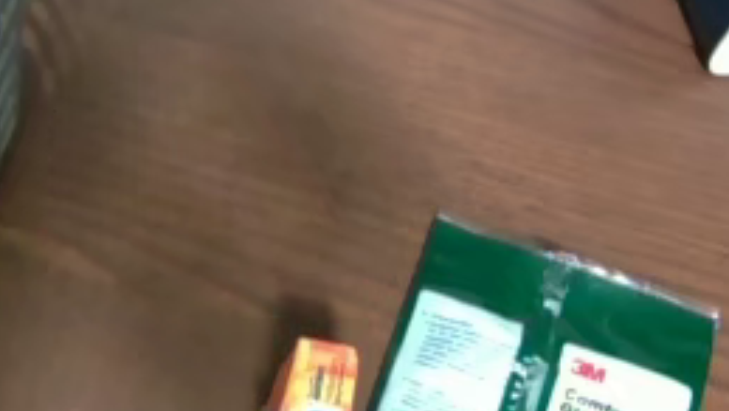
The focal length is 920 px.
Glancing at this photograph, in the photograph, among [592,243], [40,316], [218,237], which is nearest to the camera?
[40,316]

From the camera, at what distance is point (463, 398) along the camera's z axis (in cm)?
42.6

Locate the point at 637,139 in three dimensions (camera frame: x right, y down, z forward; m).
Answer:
(0.145, -0.036, 0.523)

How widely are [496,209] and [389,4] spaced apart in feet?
0.433

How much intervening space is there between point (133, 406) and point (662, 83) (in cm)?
34.3

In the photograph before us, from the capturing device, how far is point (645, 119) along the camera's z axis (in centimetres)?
53.0

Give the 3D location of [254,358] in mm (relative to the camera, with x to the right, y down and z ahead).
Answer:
(-52, 71, 423)

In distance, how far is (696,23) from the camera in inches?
21.76

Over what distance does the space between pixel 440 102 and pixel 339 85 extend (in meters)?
0.056

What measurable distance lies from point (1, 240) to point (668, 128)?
1.185 feet

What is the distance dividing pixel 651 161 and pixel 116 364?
30.4cm

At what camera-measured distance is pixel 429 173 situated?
1.587ft

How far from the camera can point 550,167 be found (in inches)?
19.77

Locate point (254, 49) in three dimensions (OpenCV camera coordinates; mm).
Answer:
(-60, -84, 488)

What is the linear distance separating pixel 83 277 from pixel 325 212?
12.3 cm

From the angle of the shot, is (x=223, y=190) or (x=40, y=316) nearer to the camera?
(x=40, y=316)

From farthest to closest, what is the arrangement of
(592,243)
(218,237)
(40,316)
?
(592,243) > (218,237) > (40,316)

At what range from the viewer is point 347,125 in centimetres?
48.3

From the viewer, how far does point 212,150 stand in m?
0.459

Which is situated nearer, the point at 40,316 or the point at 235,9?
the point at 40,316

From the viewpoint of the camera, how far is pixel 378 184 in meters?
0.474

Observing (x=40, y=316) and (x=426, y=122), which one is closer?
(x=40, y=316)

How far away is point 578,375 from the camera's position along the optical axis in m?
0.435
